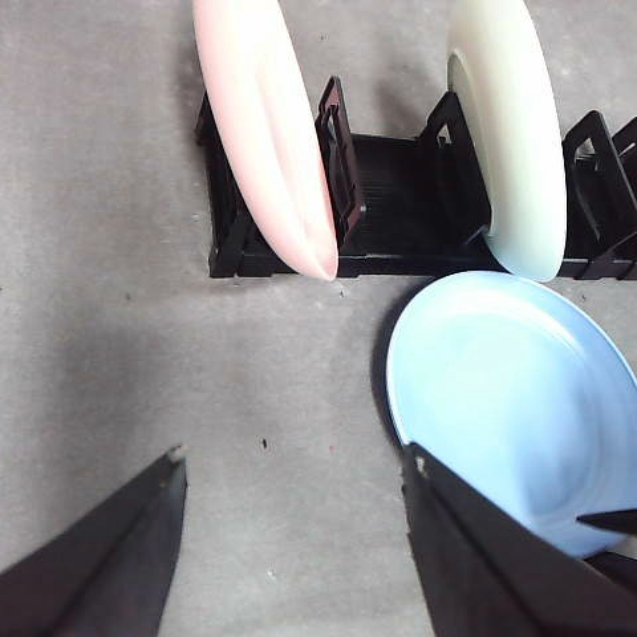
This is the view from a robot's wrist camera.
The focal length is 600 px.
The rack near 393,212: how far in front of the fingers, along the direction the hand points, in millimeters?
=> 351 mm ahead.
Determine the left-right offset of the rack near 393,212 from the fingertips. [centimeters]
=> Close to 7.2 cm right.
